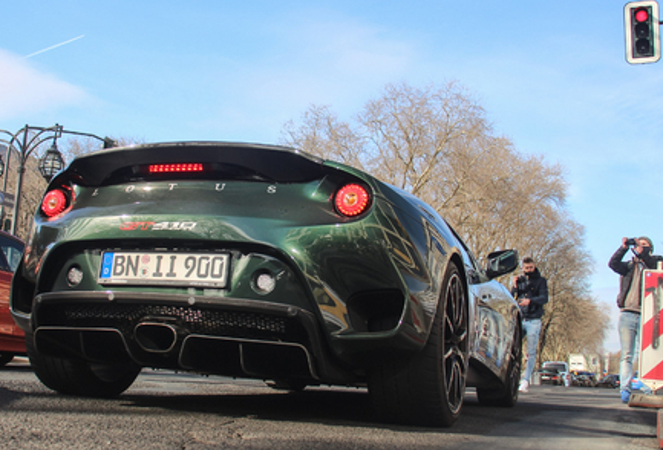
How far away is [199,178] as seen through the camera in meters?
3.79

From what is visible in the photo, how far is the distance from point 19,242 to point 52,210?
5269 mm

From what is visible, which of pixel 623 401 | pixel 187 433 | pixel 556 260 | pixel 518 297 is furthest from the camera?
pixel 556 260

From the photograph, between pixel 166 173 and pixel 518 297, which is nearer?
pixel 166 173

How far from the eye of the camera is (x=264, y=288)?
11.3 ft

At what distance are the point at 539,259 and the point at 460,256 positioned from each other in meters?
46.7

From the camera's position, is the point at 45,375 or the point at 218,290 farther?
the point at 45,375

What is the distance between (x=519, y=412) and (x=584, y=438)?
85.1 inches

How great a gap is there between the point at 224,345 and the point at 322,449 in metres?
0.75

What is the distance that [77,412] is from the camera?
358cm

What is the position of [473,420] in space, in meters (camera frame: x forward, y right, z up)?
(4.99, 0.87, -1.20)

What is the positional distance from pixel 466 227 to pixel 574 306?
2118 cm

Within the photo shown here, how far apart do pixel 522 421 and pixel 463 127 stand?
32.6 m

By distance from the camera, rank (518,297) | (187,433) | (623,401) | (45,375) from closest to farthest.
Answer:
(187,433), (45,375), (623,401), (518,297)

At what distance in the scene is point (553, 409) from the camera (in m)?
7.10

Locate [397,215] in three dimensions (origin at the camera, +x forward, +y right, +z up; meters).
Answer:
(3.72, 0.30, 0.05)

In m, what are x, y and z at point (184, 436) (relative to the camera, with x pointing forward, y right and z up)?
(3.04, -0.56, -0.80)

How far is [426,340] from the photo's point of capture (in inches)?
144

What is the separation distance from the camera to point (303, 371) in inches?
139

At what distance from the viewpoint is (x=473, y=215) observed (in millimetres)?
40599

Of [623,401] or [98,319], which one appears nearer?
[98,319]

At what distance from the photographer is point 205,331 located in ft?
11.4

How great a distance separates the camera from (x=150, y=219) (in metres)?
3.64
